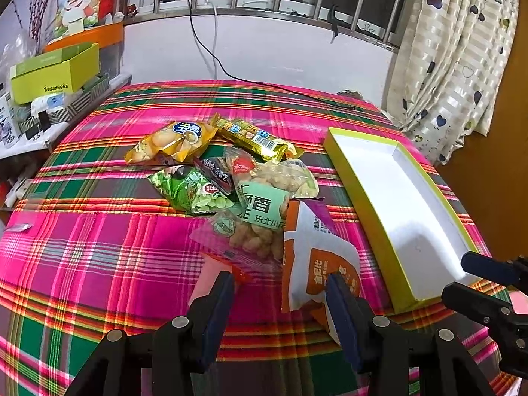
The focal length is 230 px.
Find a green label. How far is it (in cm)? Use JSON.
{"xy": [261, 199], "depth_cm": 17.8}
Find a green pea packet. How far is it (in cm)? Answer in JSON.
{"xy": [186, 189], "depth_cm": 20.8}
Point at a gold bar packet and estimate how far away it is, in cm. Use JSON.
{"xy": [243, 133], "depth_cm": 29.4}
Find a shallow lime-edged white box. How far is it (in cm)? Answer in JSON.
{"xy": [415, 233], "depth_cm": 25.8}
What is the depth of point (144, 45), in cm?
53.8
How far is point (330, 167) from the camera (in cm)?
32.0
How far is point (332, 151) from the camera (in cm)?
31.9
